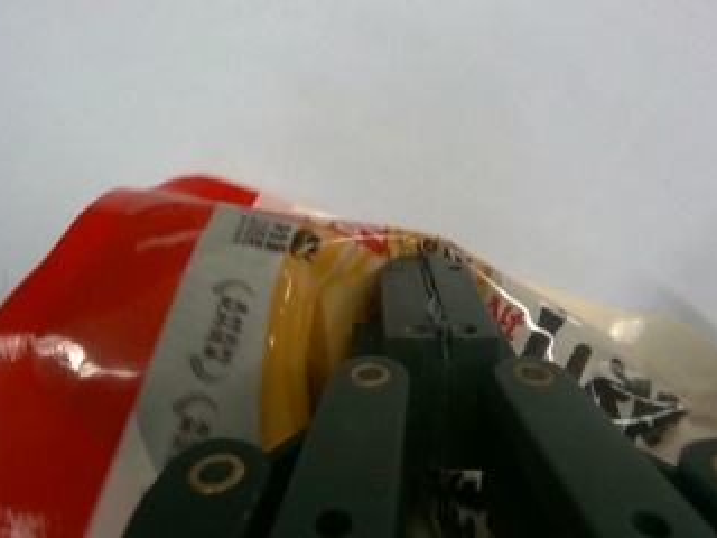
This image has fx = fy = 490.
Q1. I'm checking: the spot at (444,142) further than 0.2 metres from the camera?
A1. No

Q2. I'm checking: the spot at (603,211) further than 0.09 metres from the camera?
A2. Yes

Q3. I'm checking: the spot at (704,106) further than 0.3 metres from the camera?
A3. No

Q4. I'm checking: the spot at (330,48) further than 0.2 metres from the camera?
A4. No

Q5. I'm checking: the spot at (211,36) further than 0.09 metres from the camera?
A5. Yes

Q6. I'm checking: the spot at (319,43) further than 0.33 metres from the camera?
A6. No

